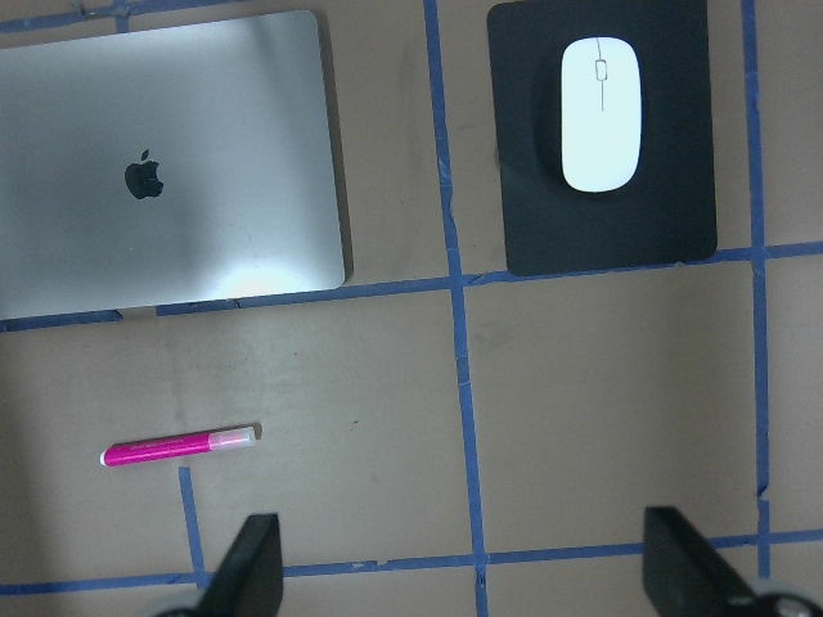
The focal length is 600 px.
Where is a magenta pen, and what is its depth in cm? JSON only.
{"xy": [147, 450], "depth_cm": 50.9}
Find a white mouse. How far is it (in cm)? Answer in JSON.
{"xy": [601, 112], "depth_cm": 44.0}
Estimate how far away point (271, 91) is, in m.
0.467
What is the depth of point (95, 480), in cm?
52.4
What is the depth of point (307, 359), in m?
0.500
